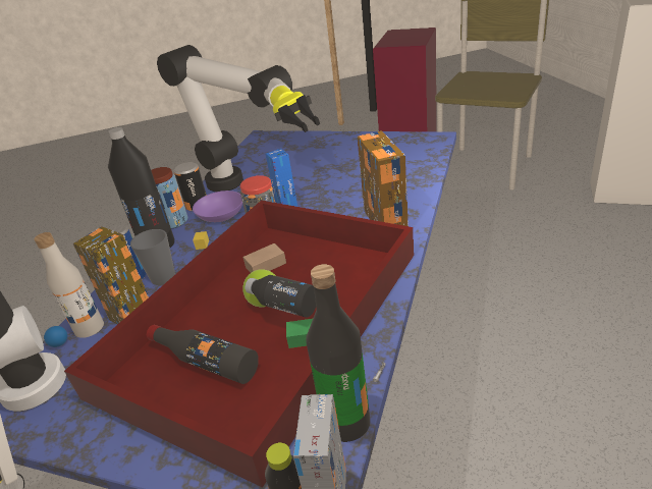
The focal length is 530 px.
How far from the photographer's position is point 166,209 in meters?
1.369

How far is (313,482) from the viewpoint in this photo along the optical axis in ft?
2.099

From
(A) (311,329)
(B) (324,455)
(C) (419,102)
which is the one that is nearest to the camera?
(B) (324,455)

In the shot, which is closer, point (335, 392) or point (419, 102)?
point (335, 392)

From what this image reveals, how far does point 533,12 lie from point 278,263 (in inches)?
83.14

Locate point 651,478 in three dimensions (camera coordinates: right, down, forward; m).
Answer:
(0.865, 0.622, 1.411)

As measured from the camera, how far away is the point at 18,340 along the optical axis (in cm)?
89.3

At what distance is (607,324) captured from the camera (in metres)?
1.876

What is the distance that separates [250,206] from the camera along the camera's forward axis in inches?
52.84

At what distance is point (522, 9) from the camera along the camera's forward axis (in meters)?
2.584

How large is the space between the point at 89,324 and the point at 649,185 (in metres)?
2.376

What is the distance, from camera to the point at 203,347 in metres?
0.934

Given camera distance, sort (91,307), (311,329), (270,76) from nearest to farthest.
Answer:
1. (311,329)
2. (91,307)
3. (270,76)

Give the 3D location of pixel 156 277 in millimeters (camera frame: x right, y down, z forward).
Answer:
(-380, 74, 1191)

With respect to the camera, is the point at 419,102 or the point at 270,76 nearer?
the point at 270,76

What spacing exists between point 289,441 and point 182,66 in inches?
39.73

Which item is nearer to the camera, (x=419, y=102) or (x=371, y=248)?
(x=371, y=248)

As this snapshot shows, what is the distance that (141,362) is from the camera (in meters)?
1.006

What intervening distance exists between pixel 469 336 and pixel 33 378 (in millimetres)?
1418

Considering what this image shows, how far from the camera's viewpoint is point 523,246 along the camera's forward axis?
230.8 cm

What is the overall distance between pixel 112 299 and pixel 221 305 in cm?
21.4

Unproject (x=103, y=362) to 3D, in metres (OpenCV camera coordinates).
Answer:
(-0.404, 0.213, 0.963)

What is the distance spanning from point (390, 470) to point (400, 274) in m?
0.706
